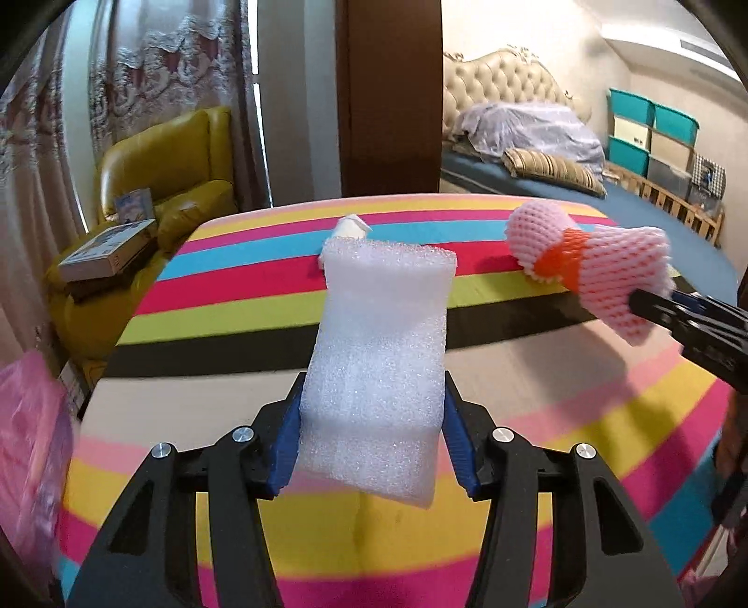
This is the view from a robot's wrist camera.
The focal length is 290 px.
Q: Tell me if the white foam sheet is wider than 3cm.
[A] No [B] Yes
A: B
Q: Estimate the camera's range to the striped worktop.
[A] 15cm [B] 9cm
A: B
